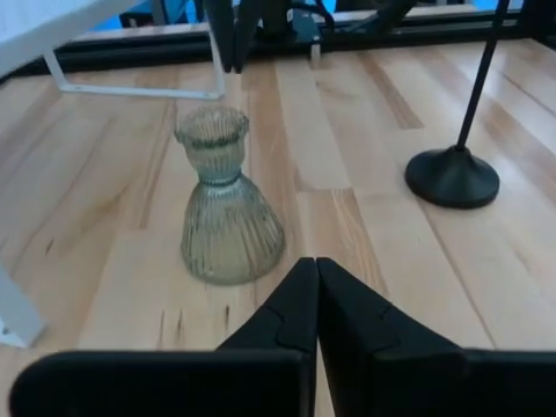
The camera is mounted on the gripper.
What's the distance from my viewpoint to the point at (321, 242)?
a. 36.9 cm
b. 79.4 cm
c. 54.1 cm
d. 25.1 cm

d

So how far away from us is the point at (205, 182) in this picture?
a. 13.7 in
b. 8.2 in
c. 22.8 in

b

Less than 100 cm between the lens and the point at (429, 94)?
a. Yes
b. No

a

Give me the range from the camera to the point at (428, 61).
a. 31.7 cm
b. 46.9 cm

b

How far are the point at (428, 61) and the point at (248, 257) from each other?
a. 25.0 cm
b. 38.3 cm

b

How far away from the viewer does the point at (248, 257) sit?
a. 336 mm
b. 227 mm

b

